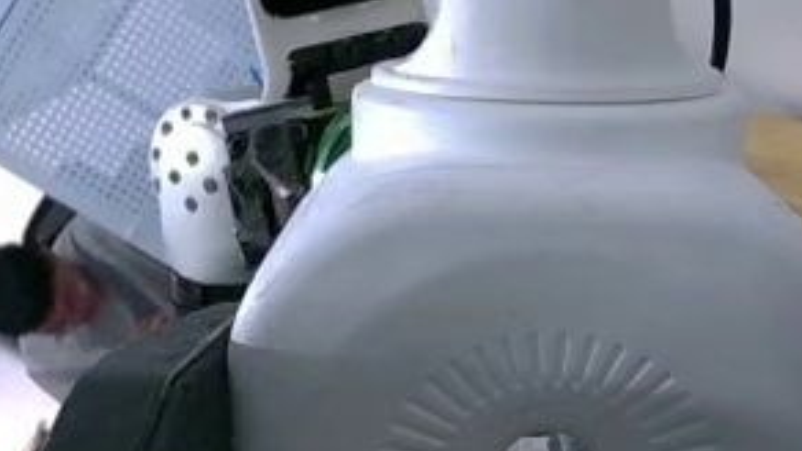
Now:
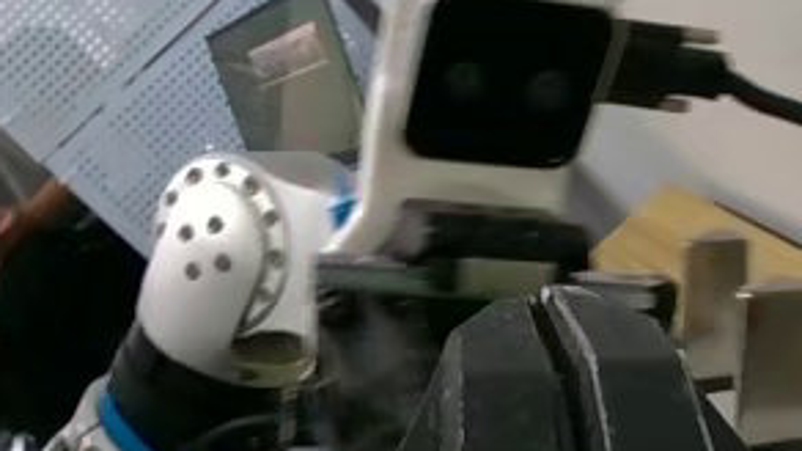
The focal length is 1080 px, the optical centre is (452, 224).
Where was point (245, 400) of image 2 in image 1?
hidden
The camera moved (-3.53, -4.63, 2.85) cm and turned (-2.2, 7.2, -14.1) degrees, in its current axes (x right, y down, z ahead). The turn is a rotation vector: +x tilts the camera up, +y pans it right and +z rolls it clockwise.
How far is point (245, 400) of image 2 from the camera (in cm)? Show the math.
In image 1: hidden, so can't triangulate
Estimated depth ~ 34.4 cm
